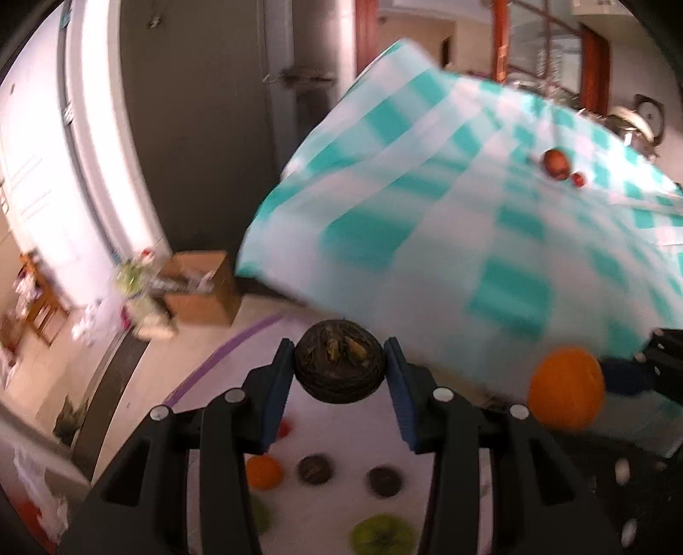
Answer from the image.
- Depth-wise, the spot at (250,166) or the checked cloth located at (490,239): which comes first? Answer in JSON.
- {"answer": "checked cloth located at (490,239)"}
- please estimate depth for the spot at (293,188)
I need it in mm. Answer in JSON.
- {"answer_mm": 250}
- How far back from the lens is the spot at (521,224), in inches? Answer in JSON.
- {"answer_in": 8.3}
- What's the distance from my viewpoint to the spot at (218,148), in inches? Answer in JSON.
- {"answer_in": 25.4}
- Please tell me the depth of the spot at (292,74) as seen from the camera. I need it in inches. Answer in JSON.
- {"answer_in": 19.5}
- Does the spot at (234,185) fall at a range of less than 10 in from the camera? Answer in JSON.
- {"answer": false}
